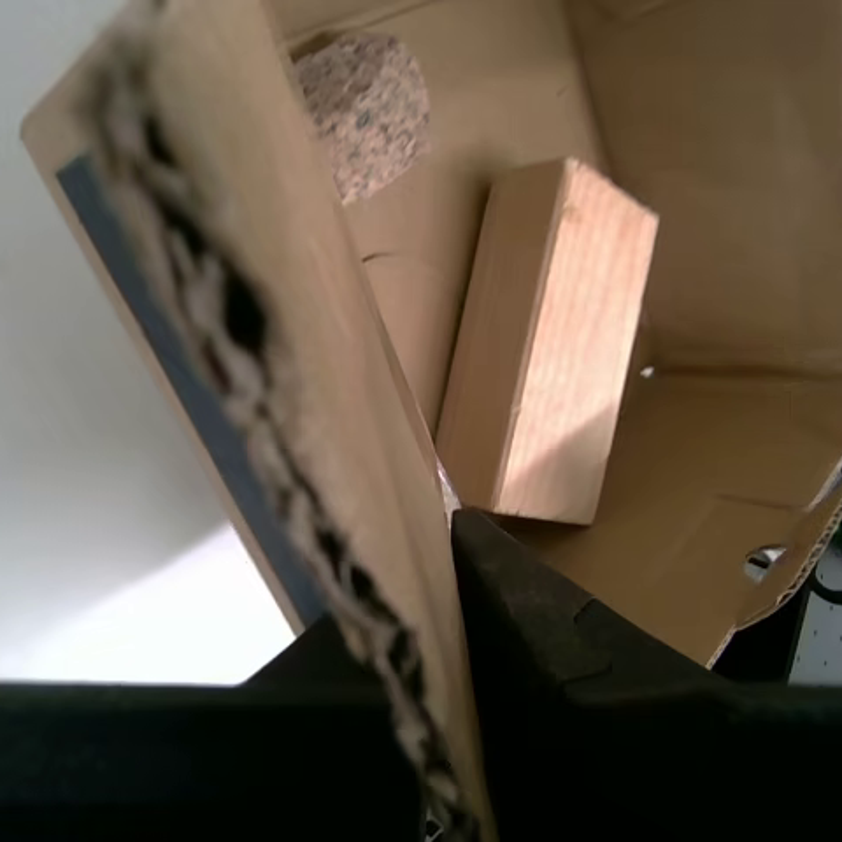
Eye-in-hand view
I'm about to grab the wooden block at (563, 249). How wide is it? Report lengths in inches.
2.6 in
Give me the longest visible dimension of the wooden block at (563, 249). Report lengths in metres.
0.120 m
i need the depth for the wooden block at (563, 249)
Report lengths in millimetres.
232 mm
